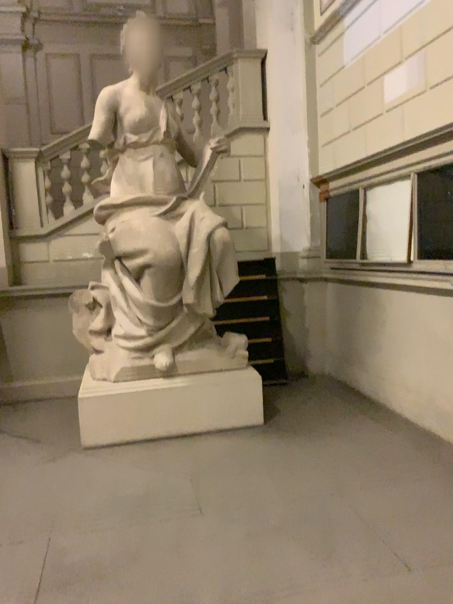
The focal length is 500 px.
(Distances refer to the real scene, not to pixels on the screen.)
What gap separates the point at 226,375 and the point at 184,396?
421mm

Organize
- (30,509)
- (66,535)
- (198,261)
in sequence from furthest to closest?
(198,261) → (30,509) → (66,535)

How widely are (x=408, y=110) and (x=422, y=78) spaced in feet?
0.89

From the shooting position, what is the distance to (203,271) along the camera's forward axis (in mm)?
4164

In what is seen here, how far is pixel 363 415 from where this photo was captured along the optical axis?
4.79 meters

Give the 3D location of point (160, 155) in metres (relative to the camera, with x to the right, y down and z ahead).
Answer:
(-0.58, -1.24, 4.48)

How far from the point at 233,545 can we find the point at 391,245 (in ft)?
9.89

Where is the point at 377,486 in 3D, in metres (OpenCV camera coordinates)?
(1.01, 1.27, 3.35)

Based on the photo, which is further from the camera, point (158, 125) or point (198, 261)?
point (158, 125)

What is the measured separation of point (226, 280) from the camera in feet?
13.8

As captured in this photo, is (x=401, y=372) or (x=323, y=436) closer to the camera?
(x=323, y=436)

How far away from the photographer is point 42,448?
4.32m

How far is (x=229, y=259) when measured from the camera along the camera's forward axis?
423cm

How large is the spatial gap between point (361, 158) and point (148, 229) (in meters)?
2.25

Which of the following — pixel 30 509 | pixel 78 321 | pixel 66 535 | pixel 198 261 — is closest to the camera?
pixel 66 535

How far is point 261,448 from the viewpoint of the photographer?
4.09m

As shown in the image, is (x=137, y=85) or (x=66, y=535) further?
(x=137, y=85)

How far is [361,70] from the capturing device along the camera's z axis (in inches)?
194

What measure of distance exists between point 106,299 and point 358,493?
2693 millimetres

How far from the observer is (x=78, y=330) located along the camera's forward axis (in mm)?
4883

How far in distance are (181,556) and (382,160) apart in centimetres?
360

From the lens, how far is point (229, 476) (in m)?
3.60

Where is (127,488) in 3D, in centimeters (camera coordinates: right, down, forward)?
(-68, 134, 349)
